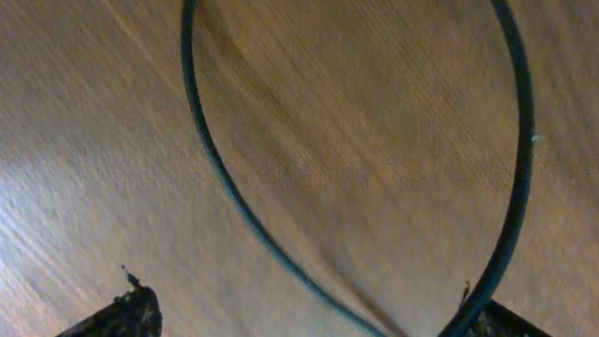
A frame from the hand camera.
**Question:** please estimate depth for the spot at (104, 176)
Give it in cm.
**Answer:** About 16.2cm from the camera.

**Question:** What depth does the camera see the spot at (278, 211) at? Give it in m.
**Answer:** The spot at (278, 211) sits about 0.159m away.

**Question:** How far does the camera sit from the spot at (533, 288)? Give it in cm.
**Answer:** It's roughly 15.7cm from the lens.

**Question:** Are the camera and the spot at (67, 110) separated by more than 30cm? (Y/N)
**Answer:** N

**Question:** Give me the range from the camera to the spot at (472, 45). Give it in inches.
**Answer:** 5.7in, roughly.

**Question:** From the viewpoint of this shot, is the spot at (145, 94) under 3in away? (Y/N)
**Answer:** N

